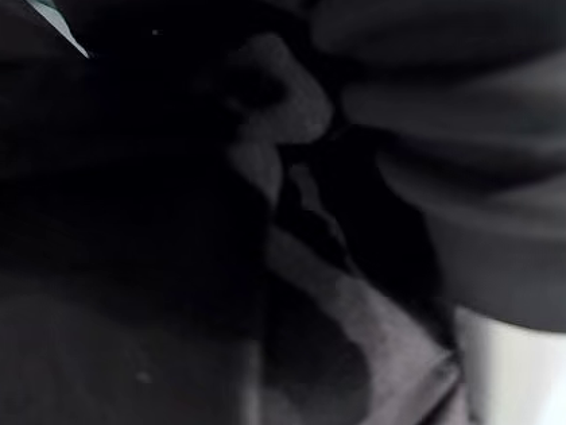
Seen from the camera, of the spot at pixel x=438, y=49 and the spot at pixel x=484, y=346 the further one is the spot at pixel x=484, y=346.
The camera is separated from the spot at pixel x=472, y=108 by 4 inches.
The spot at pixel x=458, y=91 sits 4 inches from the camera.
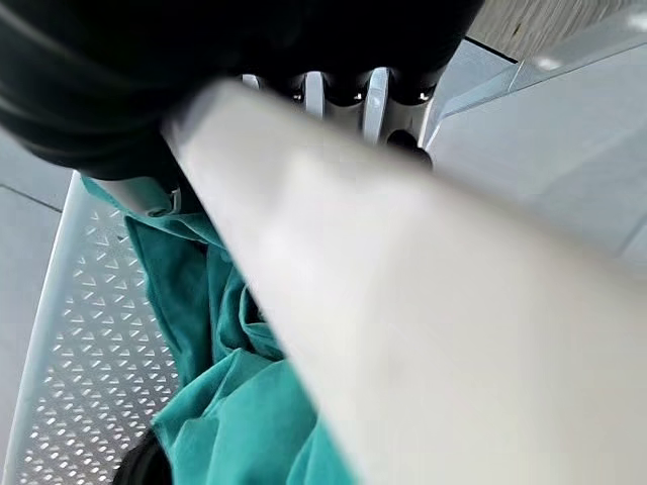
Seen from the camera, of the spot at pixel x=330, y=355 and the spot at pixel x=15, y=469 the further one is the spot at pixel x=15, y=469.
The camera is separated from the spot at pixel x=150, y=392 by 9 inches.
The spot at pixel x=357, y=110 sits 4 inches from the camera.
